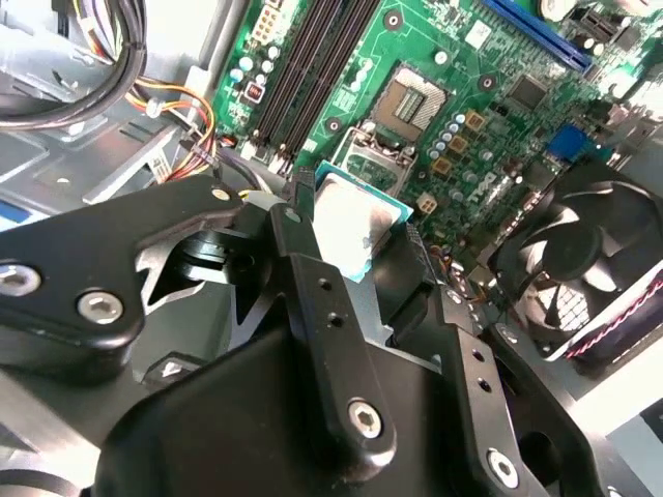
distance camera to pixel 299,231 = 107 mm.
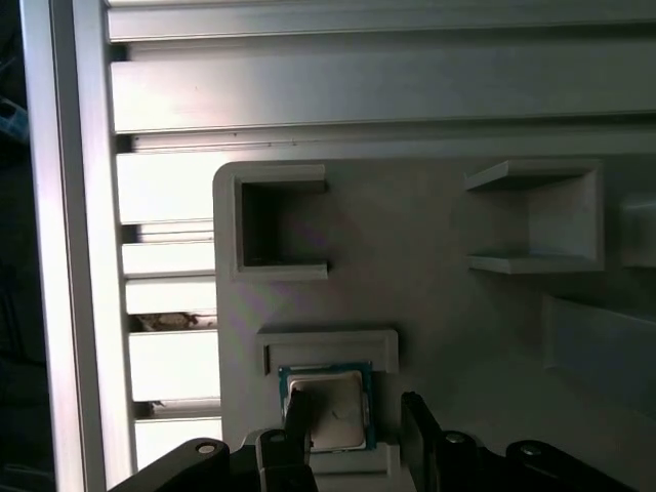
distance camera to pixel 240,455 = 109 mm.
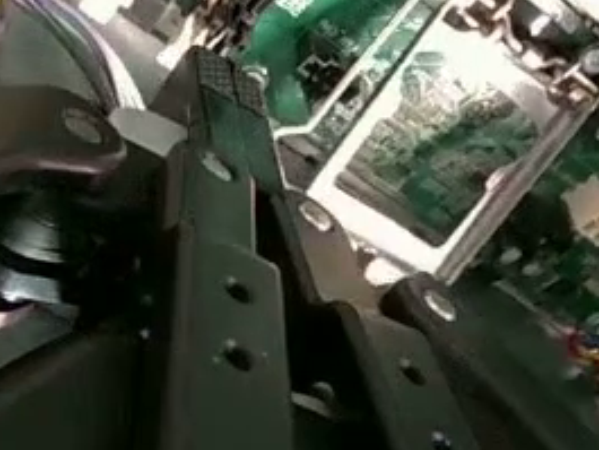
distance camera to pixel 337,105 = 222 mm.
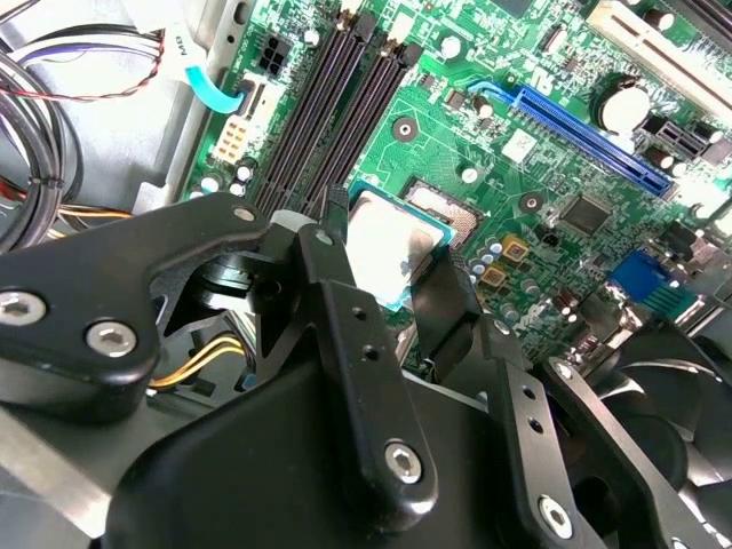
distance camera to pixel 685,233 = 223 mm.
